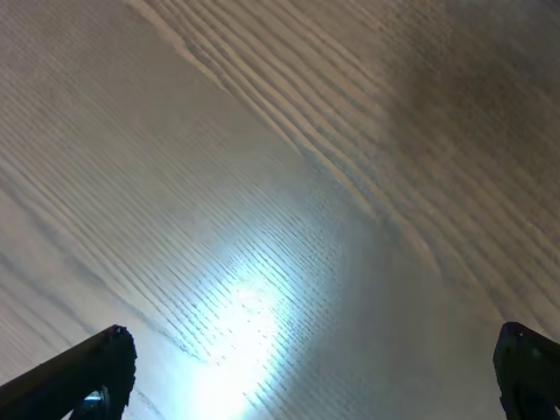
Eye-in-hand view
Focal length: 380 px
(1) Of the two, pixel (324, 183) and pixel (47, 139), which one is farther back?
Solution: Pixel (47, 139).
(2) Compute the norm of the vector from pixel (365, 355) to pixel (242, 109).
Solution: I get 21.3 cm.
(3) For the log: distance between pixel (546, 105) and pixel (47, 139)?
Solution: Approximately 38.9 cm.
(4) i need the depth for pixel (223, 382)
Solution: Approximately 31.6 cm.
